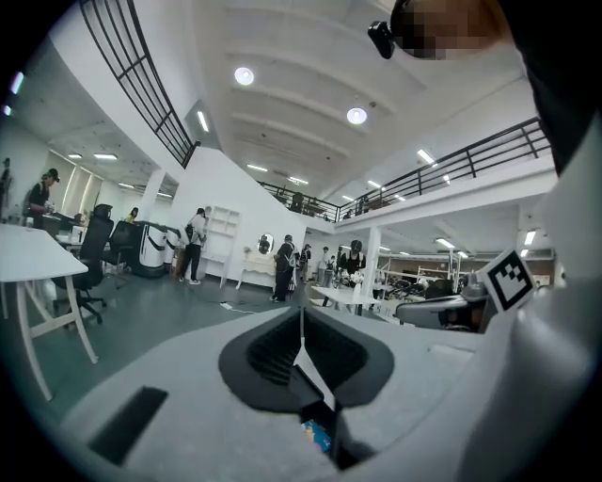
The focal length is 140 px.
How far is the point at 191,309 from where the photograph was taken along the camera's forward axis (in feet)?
5.409

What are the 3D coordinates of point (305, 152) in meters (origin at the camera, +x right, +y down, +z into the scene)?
(0.230, -4.186, 6.432)

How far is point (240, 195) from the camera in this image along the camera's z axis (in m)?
3.600

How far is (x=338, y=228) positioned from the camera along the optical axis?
5858 mm

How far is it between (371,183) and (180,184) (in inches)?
314.53

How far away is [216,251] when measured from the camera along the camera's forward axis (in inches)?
128.64

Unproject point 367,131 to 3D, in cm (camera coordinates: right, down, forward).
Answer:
(260.1, -414.3, 448.2)

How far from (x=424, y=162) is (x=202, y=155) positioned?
7896 mm

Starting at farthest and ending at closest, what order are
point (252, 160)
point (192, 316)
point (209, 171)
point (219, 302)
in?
point (252, 160) → point (209, 171) → point (219, 302) → point (192, 316)

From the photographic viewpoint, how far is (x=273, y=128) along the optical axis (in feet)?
16.898

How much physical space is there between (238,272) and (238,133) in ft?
20.471

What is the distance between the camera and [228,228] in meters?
3.390

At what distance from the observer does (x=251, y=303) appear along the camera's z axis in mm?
2556

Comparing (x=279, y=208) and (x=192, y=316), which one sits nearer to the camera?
(x=192, y=316)

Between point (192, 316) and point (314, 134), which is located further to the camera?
point (314, 134)

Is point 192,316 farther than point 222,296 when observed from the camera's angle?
No

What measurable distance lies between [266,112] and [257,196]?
12.412 ft

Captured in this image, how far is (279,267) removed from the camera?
3.006m

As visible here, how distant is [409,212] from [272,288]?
13.157 feet

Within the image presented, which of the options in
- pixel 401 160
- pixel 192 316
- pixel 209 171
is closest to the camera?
pixel 192 316

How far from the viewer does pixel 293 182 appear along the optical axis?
8844 mm

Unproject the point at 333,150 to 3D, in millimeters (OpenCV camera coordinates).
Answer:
(1525, -4058, 5911)

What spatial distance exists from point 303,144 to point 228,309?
22.406 feet
